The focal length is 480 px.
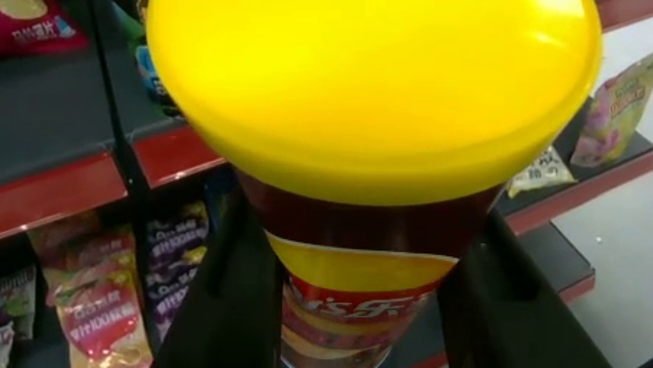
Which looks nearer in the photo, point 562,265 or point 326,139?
point 326,139

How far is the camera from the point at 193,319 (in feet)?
0.24

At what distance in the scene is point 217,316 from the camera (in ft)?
0.24

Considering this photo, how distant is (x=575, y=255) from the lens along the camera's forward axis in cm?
120.9

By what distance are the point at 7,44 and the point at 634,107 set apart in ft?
3.09

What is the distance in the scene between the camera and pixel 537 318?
0.07 meters

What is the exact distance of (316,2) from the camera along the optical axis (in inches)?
2.24

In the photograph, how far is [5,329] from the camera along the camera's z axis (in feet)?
2.19

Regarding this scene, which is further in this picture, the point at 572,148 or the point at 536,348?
the point at 572,148

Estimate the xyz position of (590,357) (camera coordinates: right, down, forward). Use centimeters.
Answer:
(3.8, 2.5, 6.8)

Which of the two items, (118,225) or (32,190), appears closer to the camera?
(32,190)

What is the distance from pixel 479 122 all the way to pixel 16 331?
817 millimetres

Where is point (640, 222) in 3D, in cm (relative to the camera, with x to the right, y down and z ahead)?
(98.3, 12.0, 147.5)

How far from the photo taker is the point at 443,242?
68 mm

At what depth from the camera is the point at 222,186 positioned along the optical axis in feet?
2.65

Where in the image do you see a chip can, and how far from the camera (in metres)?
(369, 51), 0.054 metres

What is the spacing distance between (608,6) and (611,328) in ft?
3.57

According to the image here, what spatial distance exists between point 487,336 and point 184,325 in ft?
0.15
